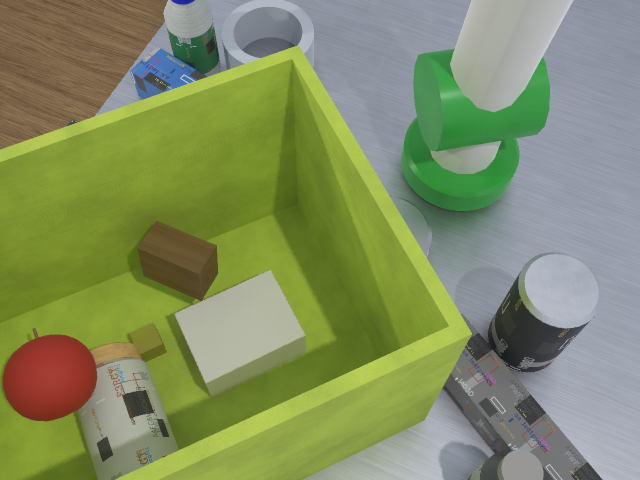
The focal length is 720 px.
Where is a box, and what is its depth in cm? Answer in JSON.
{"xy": [241, 332], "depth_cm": 62.5}
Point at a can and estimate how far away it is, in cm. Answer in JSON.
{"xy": [544, 311], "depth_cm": 55.8}
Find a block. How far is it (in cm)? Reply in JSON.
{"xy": [148, 342], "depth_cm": 64.5}
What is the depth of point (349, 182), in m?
0.53
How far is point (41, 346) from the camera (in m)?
0.54
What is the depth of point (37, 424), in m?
0.63
